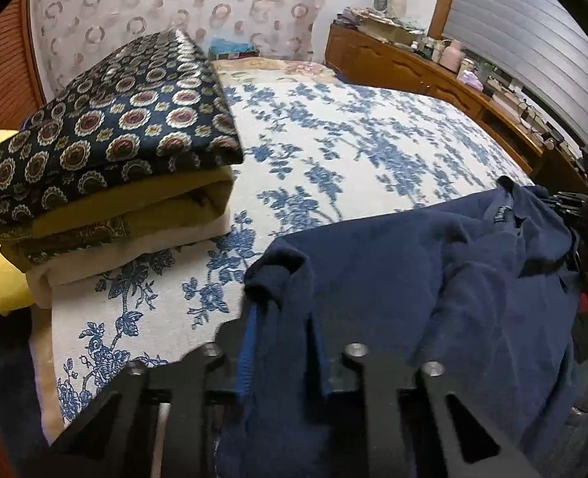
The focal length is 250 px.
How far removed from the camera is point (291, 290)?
118 millimetres

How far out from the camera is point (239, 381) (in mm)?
66

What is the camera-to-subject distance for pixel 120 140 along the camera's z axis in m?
0.093

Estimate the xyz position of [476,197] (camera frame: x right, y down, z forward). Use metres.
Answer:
(0.181, -0.041, 0.204)

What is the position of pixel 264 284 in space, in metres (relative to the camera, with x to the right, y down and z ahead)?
(-0.014, 0.021, 0.118)

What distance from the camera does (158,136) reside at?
101 mm

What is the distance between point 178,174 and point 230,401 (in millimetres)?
103

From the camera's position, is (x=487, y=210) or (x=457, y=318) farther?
(x=487, y=210)

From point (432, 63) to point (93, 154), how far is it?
1.813m

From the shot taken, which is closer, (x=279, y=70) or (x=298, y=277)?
(x=298, y=277)

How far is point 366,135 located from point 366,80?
1737mm

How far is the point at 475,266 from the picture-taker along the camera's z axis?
0.137m

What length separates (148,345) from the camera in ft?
0.377

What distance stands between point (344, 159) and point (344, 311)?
15.5 centimetres

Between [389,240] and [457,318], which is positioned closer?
[457,318]

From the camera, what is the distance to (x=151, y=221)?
4.96 inches

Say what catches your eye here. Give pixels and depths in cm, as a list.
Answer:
- bed (373, 136): 26.5 cm
- navy garment (435, 276): 14.0 cm

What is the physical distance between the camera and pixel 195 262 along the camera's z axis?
0.148m
